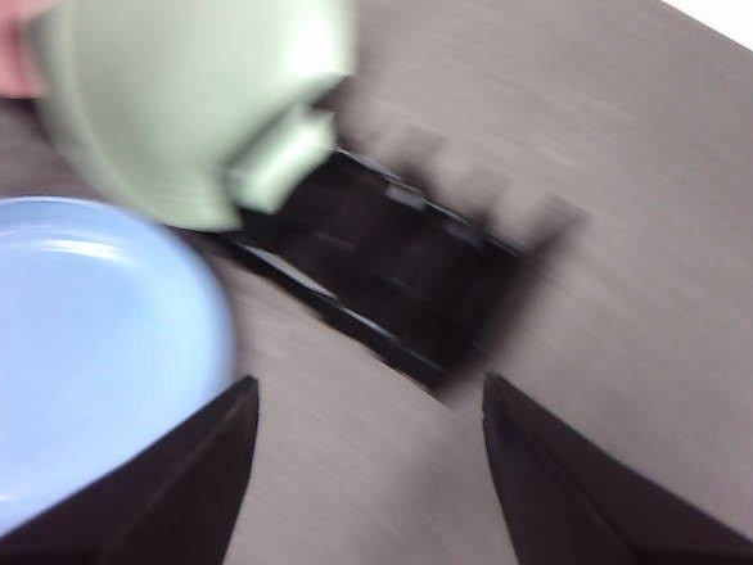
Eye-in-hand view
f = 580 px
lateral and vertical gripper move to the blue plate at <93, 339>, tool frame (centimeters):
15.1 to the left, then 8.5 down
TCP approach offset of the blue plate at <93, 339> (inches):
6.8
